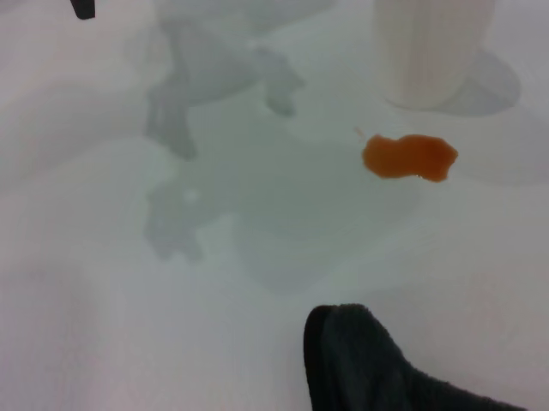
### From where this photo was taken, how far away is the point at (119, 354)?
I'd say 22.9 centimetres.

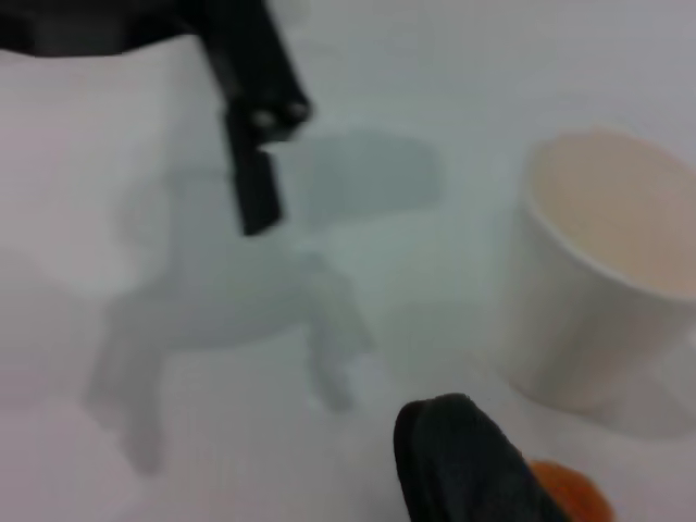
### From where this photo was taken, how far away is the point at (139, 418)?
I'd say 23.2 centimetres.

